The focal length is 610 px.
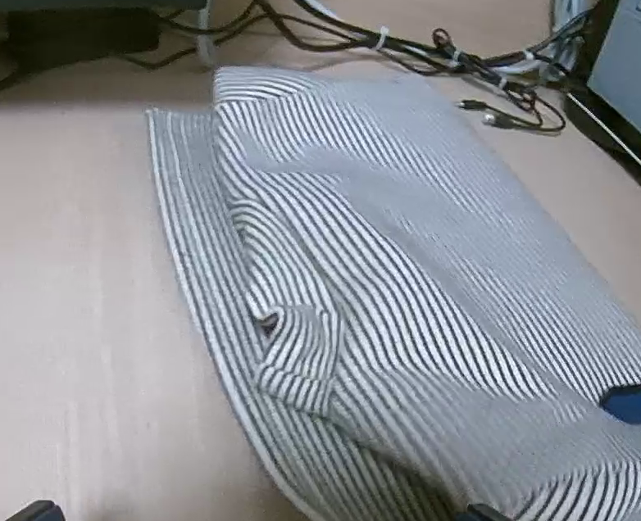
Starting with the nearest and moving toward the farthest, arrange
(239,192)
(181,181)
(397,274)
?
(397,274) < (239,192) < (181,181)

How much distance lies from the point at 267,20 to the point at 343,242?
321 mm

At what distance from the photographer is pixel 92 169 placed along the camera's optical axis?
12.78 inches

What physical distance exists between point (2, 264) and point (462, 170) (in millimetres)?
231

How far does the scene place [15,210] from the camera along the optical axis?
0.942ft

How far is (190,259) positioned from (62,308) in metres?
0.059

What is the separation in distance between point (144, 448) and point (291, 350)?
0.204ft

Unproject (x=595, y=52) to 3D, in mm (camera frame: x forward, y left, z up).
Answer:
(505, -250, 197)

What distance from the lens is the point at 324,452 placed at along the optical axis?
0.623 ft

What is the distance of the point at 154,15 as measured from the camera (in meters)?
0.446

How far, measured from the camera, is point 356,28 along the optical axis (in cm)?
47.9

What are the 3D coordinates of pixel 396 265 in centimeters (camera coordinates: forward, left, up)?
(22.6, -2.8, -0.2)

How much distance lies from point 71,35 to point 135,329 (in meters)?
0.296

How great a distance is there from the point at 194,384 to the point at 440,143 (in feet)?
0.623

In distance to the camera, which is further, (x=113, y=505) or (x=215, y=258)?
(x=215, y=258)

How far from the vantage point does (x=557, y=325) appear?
23.5 centimetres

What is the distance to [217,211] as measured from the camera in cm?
28.8

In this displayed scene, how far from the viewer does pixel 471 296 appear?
23.2 centimetres

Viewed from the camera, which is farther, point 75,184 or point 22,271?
point 75,184

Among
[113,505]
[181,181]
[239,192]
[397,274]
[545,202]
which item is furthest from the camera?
[545,202]

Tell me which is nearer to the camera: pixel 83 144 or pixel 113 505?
pixel 113 505

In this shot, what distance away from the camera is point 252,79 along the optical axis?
1.080ft

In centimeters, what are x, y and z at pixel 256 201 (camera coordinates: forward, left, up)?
(25.2, 2.5, 2.4)
